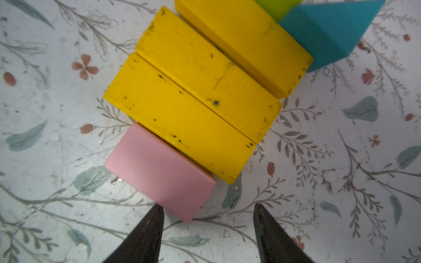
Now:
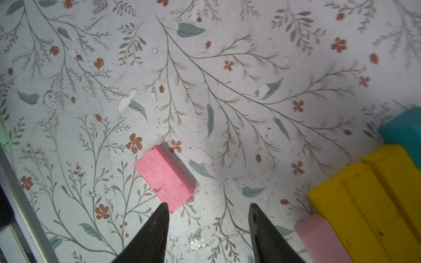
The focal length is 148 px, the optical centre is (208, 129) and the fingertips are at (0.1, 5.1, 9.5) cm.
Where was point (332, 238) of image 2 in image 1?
[152, 143]
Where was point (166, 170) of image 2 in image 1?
out of view
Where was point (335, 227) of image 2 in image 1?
[151, 125]
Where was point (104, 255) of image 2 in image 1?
out of view
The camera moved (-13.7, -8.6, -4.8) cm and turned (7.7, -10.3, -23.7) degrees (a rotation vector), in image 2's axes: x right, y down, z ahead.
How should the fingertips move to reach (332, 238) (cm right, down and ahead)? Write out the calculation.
Match in image 1: (152, 143)
Lens distortion: small
With the camera's turn undone = (152, 143) rotated by (-7.7, 10.3, 23.7) degrees = (175, 144)
Parallax in x = 175 - 332 = -157 px
Pixels from centre = 175 - 208 = -33 px
Depth = (focal length * move right - pixels from centre * move ahead) / parallax = (148 * (-13.7) - (-33) * (-4.8)) / (-157) = (-2027.6 - 158.4) / (-157) = -2186 / (-157) = 13.9 cm
Right of the camera ≈ 11.7 cm
Down from the camera ≈ 9.6 cm
Offset = (right, down, depth) - fingertips = (11.7, 9.6, 13.9) - (0.1, 5.1, 9.5) = (11.6, 4.5, 4.4) cm
Would the fingertips close on that exact spot? no
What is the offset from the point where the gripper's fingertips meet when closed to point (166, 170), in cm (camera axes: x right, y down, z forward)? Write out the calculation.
Match in image 1: out of view, so can't triangulate
Depth ≈ 14.7 cm
Right of the camera ≈ -4.2 cm
Down from the camera ≈ 3.7 cm
Offset = (right, down, depth) - fingertips = (-4.2, 3.7, 14.7) - (0.1, 5.1, 9.5) = (-4.3, -1.4, 5.2) cm
Would the fingertips close on that exact spot? no
